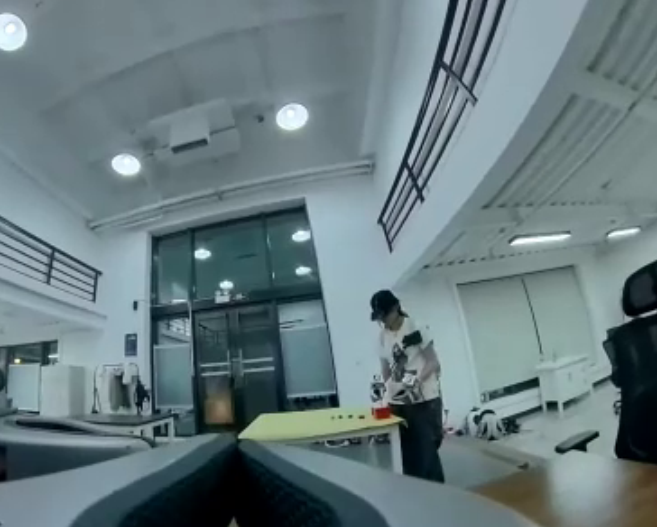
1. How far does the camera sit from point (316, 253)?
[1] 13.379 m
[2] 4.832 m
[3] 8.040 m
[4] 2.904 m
[2]
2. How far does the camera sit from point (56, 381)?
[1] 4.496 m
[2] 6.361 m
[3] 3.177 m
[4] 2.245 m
[3]
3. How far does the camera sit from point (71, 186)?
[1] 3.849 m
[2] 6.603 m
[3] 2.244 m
[1]
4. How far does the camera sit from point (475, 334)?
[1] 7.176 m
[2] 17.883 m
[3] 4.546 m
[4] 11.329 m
[3]
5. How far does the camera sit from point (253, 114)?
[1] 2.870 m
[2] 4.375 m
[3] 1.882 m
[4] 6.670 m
[2]
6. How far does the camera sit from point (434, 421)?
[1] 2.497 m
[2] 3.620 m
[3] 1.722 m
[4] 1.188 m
[3]
